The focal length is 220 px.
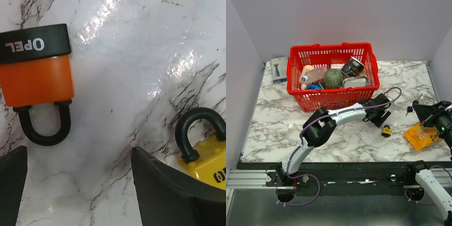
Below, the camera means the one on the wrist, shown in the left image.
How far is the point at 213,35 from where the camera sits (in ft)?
0.486

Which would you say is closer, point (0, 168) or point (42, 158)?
point (0, 168)

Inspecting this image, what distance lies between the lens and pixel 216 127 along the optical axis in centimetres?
14.8

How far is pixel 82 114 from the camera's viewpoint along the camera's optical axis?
5.86 inches

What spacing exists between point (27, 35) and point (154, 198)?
3.99 inches

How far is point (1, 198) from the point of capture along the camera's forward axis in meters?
0.096

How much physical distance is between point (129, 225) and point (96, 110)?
0.097 m

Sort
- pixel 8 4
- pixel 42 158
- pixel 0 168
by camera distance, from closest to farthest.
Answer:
pixel 0 168 < pixel 8 4 < pixel 42 158

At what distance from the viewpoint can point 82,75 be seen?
14.3 cm

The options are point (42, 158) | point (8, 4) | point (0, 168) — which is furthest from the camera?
point (42, 158)

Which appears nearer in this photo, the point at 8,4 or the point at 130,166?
the point at 8,4

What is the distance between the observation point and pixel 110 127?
0.502 ft

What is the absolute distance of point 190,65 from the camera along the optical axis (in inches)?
5.92

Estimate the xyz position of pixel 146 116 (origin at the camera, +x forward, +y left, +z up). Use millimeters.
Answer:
(154, -23, -3)

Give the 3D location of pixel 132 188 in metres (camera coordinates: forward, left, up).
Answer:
(0.165, -0.015, -0.056)

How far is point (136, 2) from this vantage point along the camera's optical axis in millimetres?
138

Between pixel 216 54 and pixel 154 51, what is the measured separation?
4.1cm

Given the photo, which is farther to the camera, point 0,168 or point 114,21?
point 114,21

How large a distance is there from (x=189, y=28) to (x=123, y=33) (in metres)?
0.041

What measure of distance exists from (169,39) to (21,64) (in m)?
0.092

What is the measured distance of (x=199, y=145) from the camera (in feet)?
0.521

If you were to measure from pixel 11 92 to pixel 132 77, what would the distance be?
7.6cm

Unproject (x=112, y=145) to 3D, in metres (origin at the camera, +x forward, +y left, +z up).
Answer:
(0.156, 0.001, -0.023)
